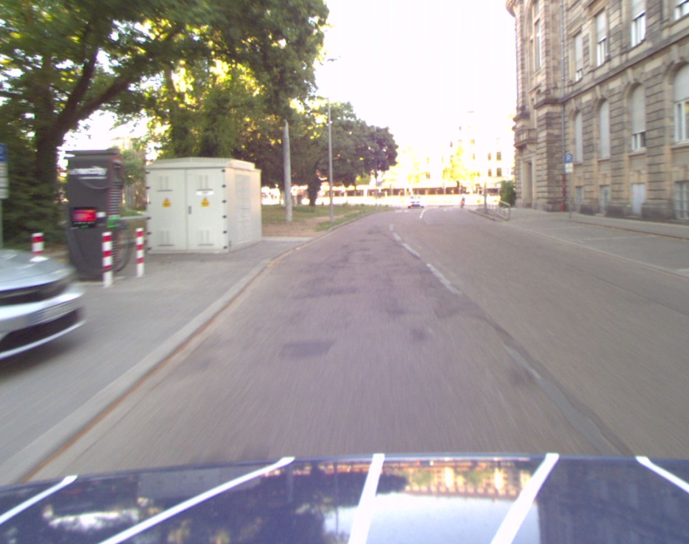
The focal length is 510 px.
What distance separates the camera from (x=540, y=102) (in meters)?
33.2

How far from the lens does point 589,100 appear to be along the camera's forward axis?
25.1 metres

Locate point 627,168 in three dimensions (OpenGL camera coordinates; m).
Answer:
(12.72, 4.62, -21.68)

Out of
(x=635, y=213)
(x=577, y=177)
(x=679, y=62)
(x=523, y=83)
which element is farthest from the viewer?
(x=523, y=83)

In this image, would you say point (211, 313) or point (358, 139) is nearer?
point (211, 313)

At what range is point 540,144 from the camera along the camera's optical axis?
30.6 m

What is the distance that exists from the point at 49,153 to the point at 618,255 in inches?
612

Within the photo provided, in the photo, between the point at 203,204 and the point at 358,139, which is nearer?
the point at 203,204

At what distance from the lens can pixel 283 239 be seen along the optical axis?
18471 mm

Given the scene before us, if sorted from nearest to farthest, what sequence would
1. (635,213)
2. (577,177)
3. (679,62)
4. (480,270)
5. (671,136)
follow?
(480,270) → (679,62) → (671,136) → (635,213) → (577,177)

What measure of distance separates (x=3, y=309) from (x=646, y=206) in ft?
71.8

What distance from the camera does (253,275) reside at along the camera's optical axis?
1075 cm

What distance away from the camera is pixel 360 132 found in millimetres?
47858

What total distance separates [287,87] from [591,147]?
16.4 meters

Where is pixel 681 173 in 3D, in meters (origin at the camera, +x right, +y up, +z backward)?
(12.30, 3.55, -17.47)

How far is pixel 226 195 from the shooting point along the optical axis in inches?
527

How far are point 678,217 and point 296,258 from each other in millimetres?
14516

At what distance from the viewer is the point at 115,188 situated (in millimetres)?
9413

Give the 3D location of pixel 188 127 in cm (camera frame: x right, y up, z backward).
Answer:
(-713, 675, -2356)

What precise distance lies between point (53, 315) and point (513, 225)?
76.6 feet

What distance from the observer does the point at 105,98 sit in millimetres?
15204

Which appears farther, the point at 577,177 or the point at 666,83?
the point at 577,177

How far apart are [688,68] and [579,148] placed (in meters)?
11.0
